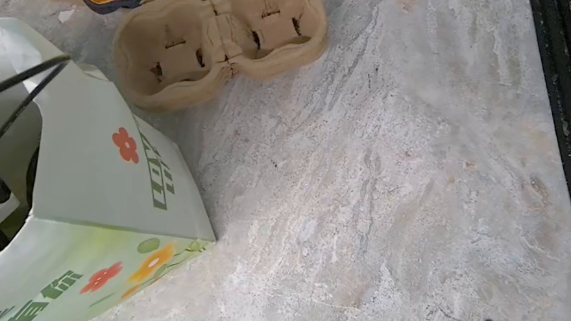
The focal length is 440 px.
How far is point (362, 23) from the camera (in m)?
0.52
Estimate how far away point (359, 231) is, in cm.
44.7
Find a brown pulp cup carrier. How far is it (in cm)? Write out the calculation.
Position in the image: (185, 42)
Opposite edges: (117, 71), (324, 6)
Span in pixels = √((324 - 117)² + (71 - 6)²) = 217 px
Physical span ≈ 22.0 cm
Depth = focal length · physical span / span in pixels = 440 · 22.0 / 217 = 44.6 cm
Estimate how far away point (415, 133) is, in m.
0.48
